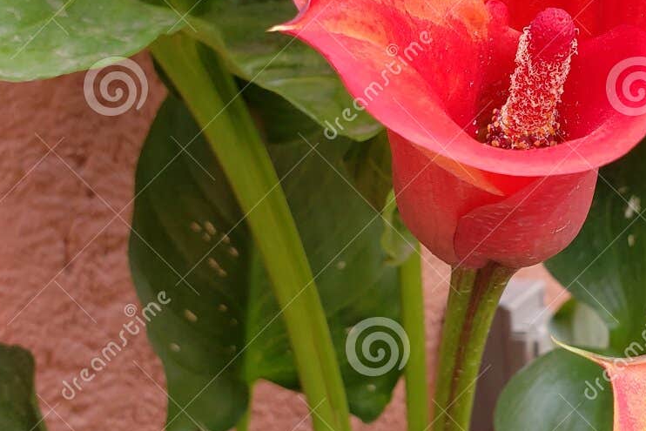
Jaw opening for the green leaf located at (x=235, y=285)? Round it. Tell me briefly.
Approximately 10 centimeters.
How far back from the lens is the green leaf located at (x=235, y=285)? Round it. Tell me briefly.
The camera is 51 centimeters from the green leaf located at (x=235, y=285).
